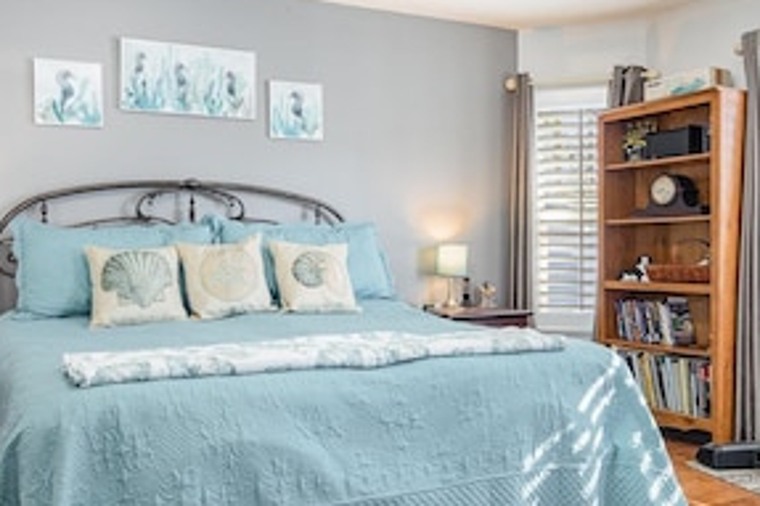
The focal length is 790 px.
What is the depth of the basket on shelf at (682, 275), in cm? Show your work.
Opposite edges: (646, 273), (711, 273)
Actual size ≈ 36.9 cm
Apparent size = 711 − 646 = 65 px
Depth = focal length × actual size ÷ apparent size = 790 × 36.9 ÷ 65 = 448.5 cm
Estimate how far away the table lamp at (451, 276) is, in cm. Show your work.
Opposite edges: (451, 242), (454, 309)
Actual size ≈ 40.0 cm
Apparent size = √((454 − 451)² + (309 − 242)²) = 67 px
Depth = focal length × actual size ÷ apparent size = 790 × 40.0 ÷ 67 = 471.6 cm
